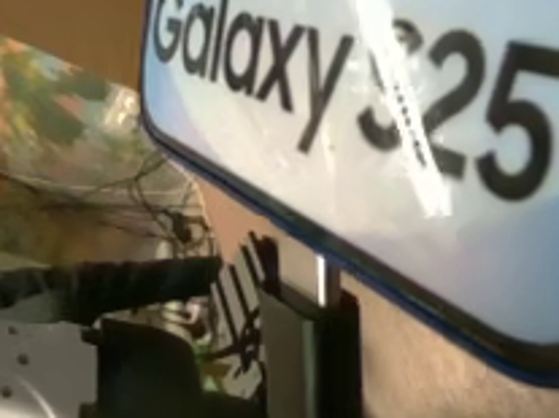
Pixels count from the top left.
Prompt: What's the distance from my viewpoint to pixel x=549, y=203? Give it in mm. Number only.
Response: 49

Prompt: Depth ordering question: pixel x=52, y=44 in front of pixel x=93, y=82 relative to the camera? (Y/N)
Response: Y

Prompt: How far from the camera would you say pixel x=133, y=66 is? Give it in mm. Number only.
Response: 945

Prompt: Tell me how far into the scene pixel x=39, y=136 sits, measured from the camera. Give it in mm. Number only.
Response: 2794

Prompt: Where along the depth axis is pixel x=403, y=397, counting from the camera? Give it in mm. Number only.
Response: 498

